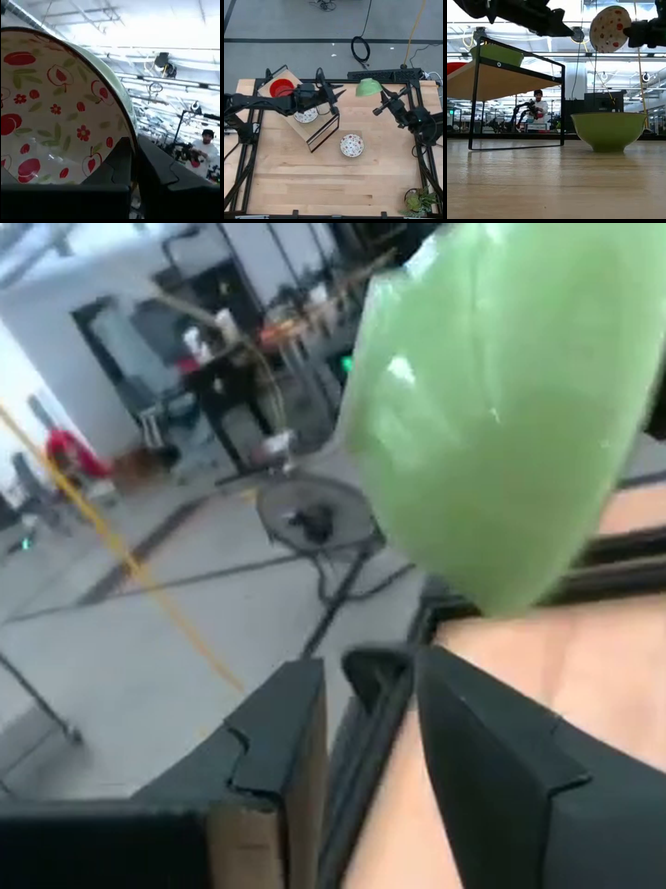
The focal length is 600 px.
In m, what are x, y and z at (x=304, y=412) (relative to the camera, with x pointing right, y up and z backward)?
(-0.222, 1.075, -4.500)

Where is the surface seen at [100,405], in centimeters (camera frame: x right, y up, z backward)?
(-207.6, 134.5, -525.5)

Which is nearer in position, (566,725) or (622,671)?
(566,725)

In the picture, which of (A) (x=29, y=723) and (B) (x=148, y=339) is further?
(B) (x=148, y=339)

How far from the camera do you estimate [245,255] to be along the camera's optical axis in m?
4.802

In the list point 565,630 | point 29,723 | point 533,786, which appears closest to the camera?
point 533,786

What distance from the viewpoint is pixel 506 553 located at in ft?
0.473

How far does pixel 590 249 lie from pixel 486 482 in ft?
0.169

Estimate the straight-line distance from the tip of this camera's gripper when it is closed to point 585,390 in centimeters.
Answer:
7.3

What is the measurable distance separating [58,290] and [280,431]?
229.7cm

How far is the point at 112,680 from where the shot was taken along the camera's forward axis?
2.843 m

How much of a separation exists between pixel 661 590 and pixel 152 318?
4059 millimetres

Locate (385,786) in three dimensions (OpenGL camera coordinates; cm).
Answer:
(4.1, -18.2, -47.3)

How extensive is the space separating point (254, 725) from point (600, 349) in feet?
0.336

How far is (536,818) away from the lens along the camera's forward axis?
61 millimetres

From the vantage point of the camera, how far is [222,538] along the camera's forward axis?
12.606 feet

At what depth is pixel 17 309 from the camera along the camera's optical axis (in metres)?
4.830

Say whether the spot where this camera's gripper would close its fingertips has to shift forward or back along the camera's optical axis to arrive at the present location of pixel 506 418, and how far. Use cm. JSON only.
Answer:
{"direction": "forward", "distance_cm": 2.4}

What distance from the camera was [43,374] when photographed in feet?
16.596

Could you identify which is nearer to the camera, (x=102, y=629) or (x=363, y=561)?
(x=363, y=561)

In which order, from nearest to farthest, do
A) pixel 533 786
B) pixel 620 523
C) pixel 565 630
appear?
1. pixel 533 786
2. pixel 565 630
3. pixel 620 523

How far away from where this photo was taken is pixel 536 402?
0.426 feet

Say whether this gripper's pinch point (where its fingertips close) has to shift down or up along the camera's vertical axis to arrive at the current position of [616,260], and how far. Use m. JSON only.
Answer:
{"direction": "up", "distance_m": 0.079}

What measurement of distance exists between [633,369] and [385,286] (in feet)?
0.236

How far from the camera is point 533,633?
1.773 feet

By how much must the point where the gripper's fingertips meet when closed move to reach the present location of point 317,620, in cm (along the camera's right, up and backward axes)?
(-7.4, -24.2, -234.9)

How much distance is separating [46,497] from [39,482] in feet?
0.471
